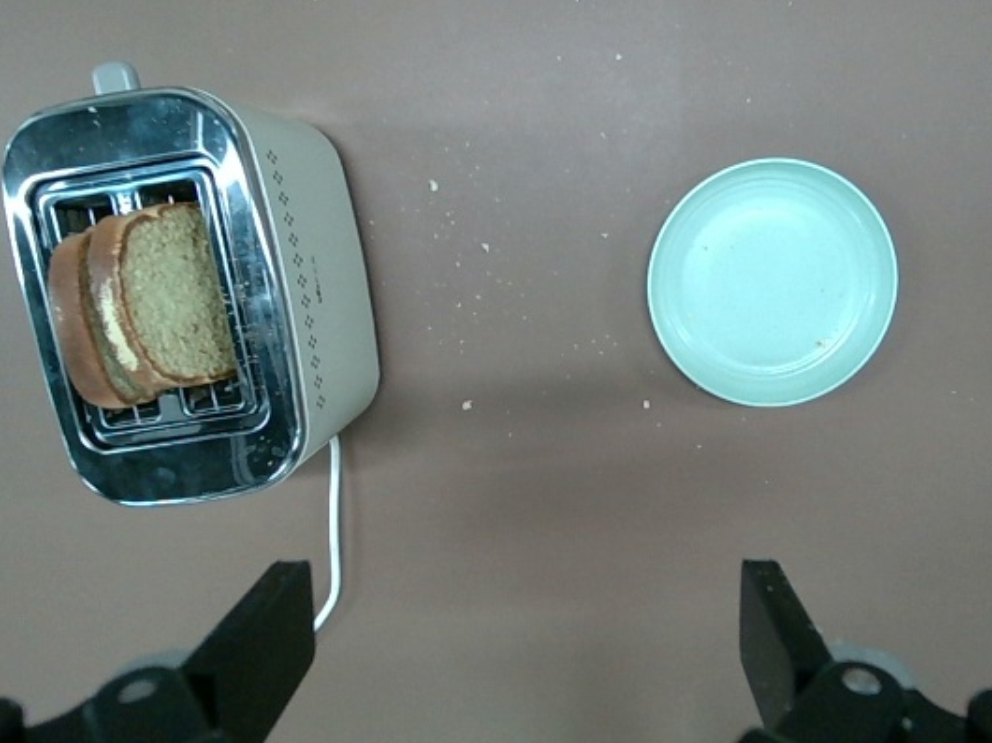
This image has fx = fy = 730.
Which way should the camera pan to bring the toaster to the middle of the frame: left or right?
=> left
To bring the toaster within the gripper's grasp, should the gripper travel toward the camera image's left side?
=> yes
